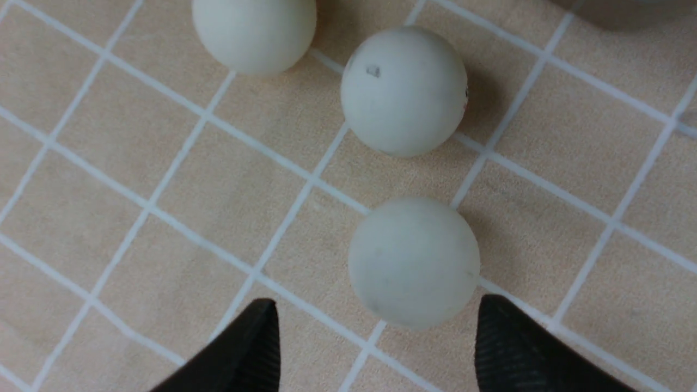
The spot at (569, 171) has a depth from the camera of 17.0 centimeters.
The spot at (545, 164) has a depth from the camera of 17.1 centimeters.
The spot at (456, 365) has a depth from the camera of 16.7 centimeters.
